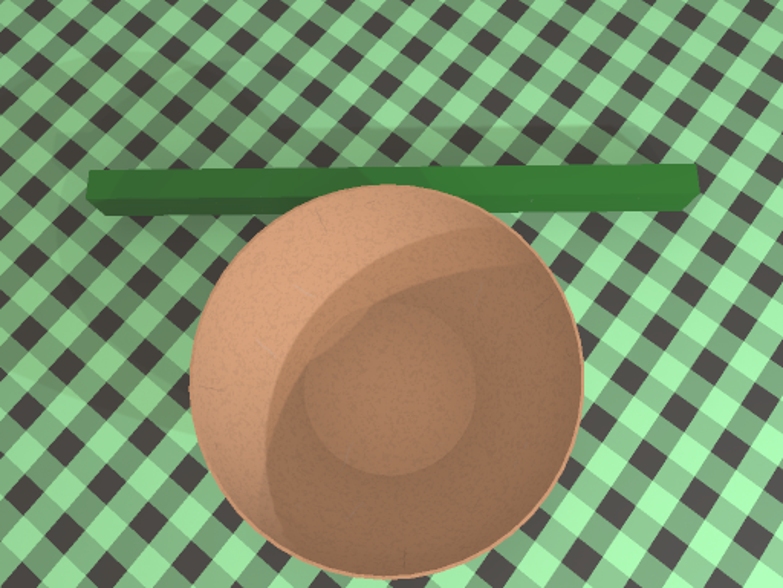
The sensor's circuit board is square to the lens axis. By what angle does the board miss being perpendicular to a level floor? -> 75°
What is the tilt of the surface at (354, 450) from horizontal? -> 0°
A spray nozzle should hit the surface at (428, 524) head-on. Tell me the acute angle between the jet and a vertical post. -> 60°
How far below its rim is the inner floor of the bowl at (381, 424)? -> 5.1 cm
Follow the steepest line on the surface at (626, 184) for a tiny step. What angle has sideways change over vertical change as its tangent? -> 90°
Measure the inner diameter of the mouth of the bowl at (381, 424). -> 12.2 cm
